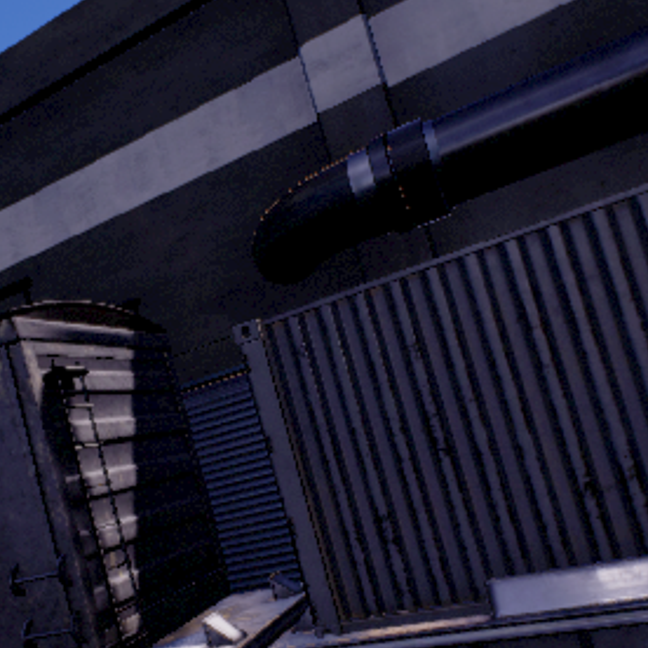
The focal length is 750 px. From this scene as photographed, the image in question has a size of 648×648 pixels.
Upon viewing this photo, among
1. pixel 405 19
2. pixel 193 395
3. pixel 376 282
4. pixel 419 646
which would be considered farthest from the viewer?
pixel 193 395

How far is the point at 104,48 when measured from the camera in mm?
12229

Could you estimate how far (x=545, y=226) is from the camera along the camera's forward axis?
5.81 meters

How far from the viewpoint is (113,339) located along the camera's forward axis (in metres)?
8.19

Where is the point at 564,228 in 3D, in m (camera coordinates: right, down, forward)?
(1.59, -0.61, 5.80)

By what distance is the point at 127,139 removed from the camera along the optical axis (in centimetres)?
1230

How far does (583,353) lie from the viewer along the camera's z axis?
5677mm

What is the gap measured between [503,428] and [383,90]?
648cm

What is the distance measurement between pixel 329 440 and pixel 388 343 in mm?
882

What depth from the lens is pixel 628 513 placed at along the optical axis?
18.2 ft

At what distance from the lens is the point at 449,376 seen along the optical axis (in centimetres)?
593

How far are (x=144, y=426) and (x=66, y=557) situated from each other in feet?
7.12

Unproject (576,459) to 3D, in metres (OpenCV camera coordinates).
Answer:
(1.69, 0.97, 5.63)

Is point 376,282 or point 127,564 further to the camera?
point 127,564

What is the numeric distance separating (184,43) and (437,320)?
8.12 meters

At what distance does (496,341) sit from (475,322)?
207 millimetres

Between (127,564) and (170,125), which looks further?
(170,125)

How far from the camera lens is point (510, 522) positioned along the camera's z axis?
224 inches

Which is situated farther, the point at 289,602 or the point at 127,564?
the point at 289,602

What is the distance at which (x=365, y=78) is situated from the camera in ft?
36.3

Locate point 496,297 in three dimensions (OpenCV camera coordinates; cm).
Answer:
(118, -16, 589)

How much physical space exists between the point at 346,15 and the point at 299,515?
7.69 m

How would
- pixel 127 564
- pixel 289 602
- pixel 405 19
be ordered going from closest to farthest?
pixel 127 564 < pixel 289 602 < pixel 405 19
